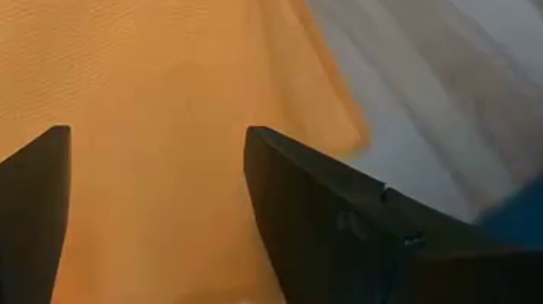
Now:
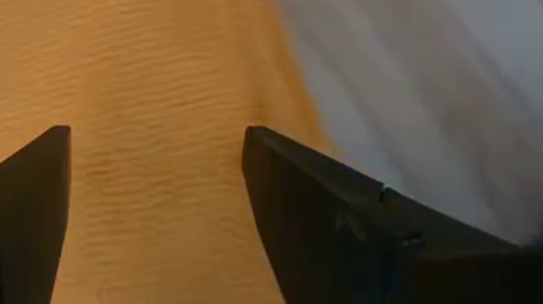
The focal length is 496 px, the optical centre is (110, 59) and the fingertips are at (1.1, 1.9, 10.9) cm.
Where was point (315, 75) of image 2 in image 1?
[342, 48]
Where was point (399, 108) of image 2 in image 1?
[411, 73]
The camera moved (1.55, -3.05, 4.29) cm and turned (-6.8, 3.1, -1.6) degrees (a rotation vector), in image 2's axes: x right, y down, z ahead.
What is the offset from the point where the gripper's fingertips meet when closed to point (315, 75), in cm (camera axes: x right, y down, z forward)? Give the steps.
In image 1: (342, 48)
Lens distortion: small
Corrected for the turn = (342, 48) rotated by (6.8, -3.1, 1.6) degrees = (313, -4)
Shift in y = -4 - 75 = -79 px
Pixels from centre = -4 - 59 = -63 px
Depth = (focal length · move down - pixels from centre · move ahead) / shift = (496 · (-3.05) - (-63) · 4.29) / (-79) = (-1512.8 - (-270.27)) / (-79) = -1242.53 / (-79) = 15.7 cm
Right of the camera = (x - centre x) · depth / focal length = (315 - 110) · 15.7 / 496 = 6.5 cm
Down from the camera = (y - centre y) · depth / focal length = (75 - 59) · 15.7 / 496 = 0.5 cm
From the fingertips = (right, down, depth) - fingertips = (6.5, 0.5, 15.7) - (1.1, 1.9, 10.9) = (5.4, -1.4, 4.8) cm
Between the fingers? no
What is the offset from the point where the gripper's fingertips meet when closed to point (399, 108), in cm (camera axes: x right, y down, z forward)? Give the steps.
In image 1: (411, 73)
Lens distortion: small
Corrected for the turn = (411, 73) rotated by (6.8, -3.1, 1.6) degrees = (376, 22)
Shift in y = 22 - 108 = -86 px
Pixels from centre = 22 - 59 = -37 px
Depth = (focal length · move down - pixels from centre · move ahead) / shift = (496 · (-3.05) - (-37) · 4.29) / (-86) = (-1512.8 - (-158.73)) / (-86) = -1354.07 / (-86) = 15.7 cm
Right of the camera = (x - centre x) · depth / focal length = (399 - 110) · 15.7 / 496 = 9.1 cm
Down from the camera = (y - centre y) · depth / focal length = (108 - 59) · 15.7 / 496 = 1.6 cm
From the fingertips = (right, down, depth) - fingertips = (9.1, 1.6, 15.7) - (1.1, 1.9, 10.9) = (8.0, -0.3, 4.8) cm
Between the fingers? no
